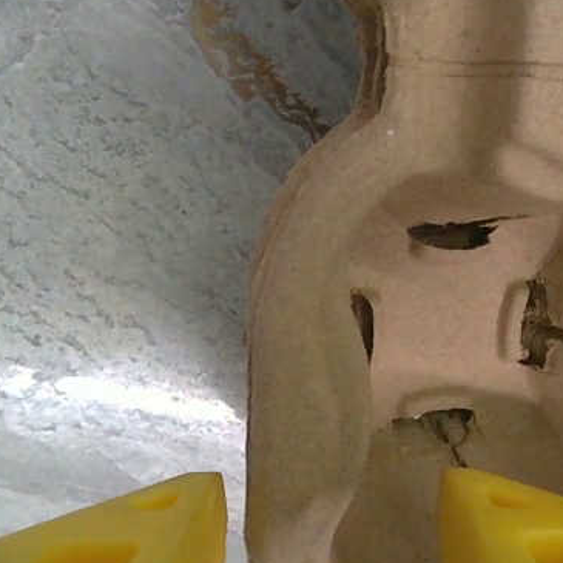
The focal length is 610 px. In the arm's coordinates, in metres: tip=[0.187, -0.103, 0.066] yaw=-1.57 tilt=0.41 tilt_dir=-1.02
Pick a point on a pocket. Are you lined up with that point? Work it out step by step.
Pocket: at (333, 503)
Going straight down, the gripper lands at: (329, 503)
Offset right in the image ≈ 0.001 m
Offset up in the image ≈ -0.001 m
Image right, in the arm's axes = (cos(yaw), sin(yaw)) = (cos(-1.57), sin(-1.57)) = (0.001, -1.000)
Image up, in the arm's axes = (-sin(yaw), cos(yaw)) = (1.000, 0.001)
Move = offset right * image right + offset up * image up = 0.001 * (0.001, -1.000) + (-0.001) * (1.000, 0.001) = (-0.001, -0.001) m
Goal = tip + move = (0.187, -0.103) + (-0.001, -0.001) = (0.186, -0.104) m
Length of the move = sqrt((-0.001)^2 + (-0.001)^2) = 0.001 m
Lined up (within 0.02 m)? 0.001 < 0.02, so yes
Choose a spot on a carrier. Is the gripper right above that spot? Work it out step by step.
Carrier: at (498, 213)
Going straight down, the gripper lands at: (329, 503)
Offset right in the image ≈ 0.037 m
Offset up in the image ≈ 0.041 m
Image right, in the arm's axes = (cos(yaw), sin(yaw)) = (cos(-1.57), sin(-1.57)) = (0.001, -1.000)
Image up, in the arm's axes = (-sin(yaw), cos(yaw)) = (1.000, 0.001)
Move = offset right * image right + offset up * image up = 0.037 * (0.001, -1.000) + 0.041 * (1.000, 0.001) = (0.041, -0.037) m
Goal = tip + move = (0.187, -0.103) + (0.041, -0.037) = (0.228, -0.140) m
Length of the move = sqrt(0.041^2 + (-0.037)^2) = 0.055 m
Lined up (within 0.02 m)? 0.055 >= 0.02, so no
